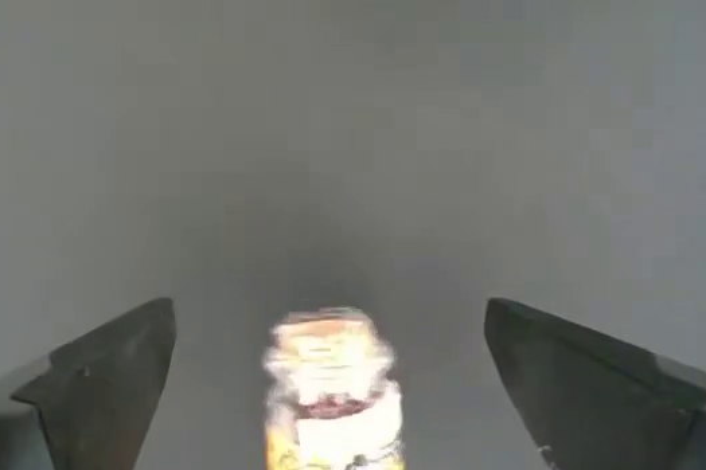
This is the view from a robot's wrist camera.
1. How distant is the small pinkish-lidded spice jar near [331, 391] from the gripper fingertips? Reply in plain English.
Measured from the fingertips, the small pinkish-lidded spice jar near [331, 391] is 1.8 cm away.
